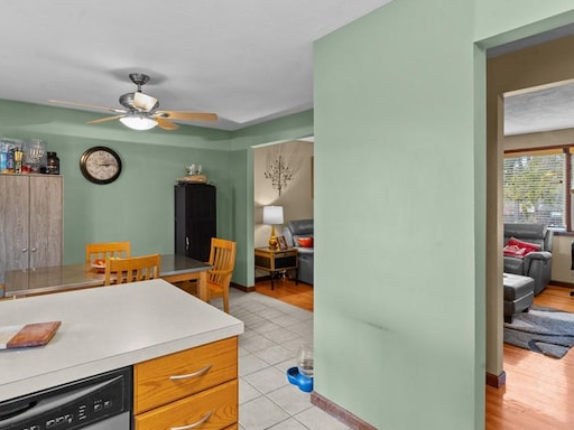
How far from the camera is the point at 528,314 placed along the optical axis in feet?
14.5

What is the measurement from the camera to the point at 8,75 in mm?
3024

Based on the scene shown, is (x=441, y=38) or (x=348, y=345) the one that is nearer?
(x=441, y=38)

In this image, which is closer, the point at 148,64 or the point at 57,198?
the point at 148,64

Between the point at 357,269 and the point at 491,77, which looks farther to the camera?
the point at 491,77

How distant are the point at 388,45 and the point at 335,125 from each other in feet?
1.81

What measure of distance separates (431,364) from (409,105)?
1.35 meters

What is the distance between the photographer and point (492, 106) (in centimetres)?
274

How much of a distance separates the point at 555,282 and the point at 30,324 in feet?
23.4

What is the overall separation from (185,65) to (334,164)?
5.17ft

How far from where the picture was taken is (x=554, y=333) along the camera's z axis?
12.5ft

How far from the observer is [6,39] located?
92.4 inches

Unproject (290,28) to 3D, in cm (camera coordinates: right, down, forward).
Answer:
(2, -121, 227)

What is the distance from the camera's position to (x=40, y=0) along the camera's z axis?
74.4 inches

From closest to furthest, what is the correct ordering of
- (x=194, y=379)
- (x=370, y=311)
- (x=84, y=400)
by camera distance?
(x=84, y=400)
(x=194, y=379)
(x=370, y=311)

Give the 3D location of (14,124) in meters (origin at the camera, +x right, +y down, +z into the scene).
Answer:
(-3.07, -1.01, 3.81)

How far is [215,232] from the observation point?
526cm

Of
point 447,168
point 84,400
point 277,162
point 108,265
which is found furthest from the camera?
point 277,162

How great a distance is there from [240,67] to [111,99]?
1711 millimetres

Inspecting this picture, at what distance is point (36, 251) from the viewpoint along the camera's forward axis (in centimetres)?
356

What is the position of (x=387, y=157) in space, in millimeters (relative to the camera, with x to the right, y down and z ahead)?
(564, -327, 2012)

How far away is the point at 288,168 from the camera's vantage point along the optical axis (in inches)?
263

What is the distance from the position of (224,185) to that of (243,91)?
229cm
